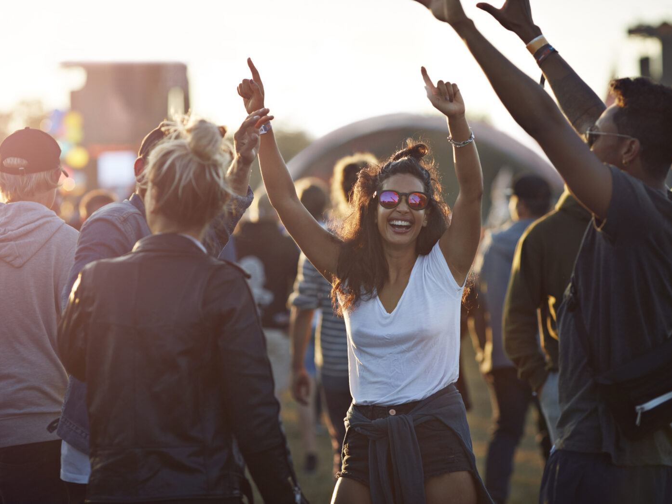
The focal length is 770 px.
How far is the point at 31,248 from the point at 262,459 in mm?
1720

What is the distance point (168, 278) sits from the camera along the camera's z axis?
7.96 ft

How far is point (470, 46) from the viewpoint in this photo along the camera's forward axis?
2423 mm

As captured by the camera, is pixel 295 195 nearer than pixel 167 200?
No

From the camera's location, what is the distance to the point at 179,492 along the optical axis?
7.74 feet

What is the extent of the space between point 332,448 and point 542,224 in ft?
15.5

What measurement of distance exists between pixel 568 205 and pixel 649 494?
1.80 metres

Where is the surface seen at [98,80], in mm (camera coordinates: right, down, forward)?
(-10204, -7348, 32903)

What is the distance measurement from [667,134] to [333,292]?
1.49 metres

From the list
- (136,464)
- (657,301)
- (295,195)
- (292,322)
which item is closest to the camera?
(136,464)

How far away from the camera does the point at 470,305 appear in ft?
11.7

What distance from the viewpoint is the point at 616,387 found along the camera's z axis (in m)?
2.88

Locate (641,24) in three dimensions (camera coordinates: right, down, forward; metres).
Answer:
(10.40, -7.76, 26.42)

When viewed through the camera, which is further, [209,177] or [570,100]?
[570,100]

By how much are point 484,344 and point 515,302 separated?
244cm

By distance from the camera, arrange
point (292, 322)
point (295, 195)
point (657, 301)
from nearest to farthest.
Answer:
point (657, 301), point (295, 195), point (292, 322)

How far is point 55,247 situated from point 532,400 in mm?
3886

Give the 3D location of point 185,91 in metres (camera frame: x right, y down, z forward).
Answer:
(-5.28, -5.63, 26.93)

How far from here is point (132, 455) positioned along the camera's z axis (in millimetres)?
2375

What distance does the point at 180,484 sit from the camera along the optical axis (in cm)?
236

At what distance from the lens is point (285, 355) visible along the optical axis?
831 centimetres

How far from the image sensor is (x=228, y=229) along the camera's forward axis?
330 centimetres
